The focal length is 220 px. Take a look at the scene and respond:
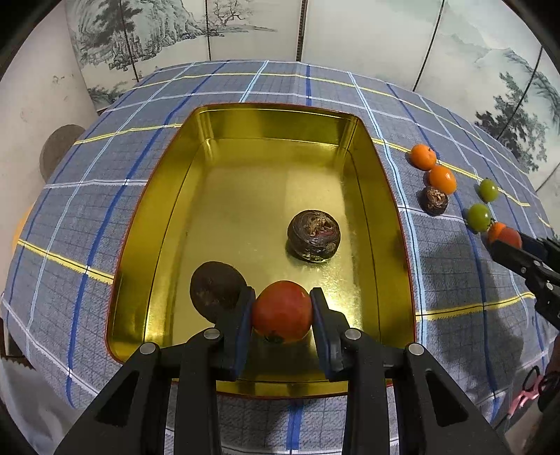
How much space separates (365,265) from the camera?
0.546 ft

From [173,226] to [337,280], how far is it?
0.474 feet

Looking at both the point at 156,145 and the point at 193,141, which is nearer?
the point at 193,141

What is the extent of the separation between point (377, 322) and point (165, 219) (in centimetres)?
19.2

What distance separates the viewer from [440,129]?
1.029ft

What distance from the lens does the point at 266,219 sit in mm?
182

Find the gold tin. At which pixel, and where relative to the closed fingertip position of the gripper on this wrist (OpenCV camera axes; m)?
(353, 123), offset (0.077, -0.154, 0.065)

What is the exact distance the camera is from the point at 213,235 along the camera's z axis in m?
0.17

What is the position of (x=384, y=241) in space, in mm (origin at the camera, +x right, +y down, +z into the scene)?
(78, 4, 148)

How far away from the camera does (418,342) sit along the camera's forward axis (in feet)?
0.44

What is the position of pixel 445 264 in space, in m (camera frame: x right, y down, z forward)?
(0.166, 0.028, 0.170)

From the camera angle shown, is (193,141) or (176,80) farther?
(176,80)

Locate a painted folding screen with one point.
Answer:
(349, 32)

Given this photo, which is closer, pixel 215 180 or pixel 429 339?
pixel 429 339

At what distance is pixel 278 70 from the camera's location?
14.48 inches

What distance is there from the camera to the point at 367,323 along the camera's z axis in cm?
14.4

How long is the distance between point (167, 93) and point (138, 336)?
1.392 ft

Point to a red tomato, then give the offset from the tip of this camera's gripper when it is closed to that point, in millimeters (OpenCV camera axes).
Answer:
(281, 311), offset (1, 0, -35)

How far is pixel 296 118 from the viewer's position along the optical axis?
0.20m

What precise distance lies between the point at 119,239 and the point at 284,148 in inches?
7.75
